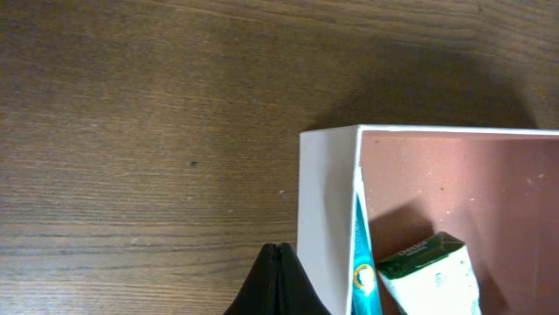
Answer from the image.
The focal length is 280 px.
is point (x=306, y=27) further away than 9 cm from cam
yes
Depth of point (x=417, y=235) from the viewer?
20.4 cm from the camera.
Determine whether point (x=72, y=272) is positioned at a distance of less than 10 cm from the camera.
no
the camera and point (x=278, y=30) less than 10 cm apart?
no
what depth is point (x=509, y=177) at
That's 20.9 cm.
How far is point (x=284, y=152) from me, looking through this camera?
I'd say 19.3 cm.
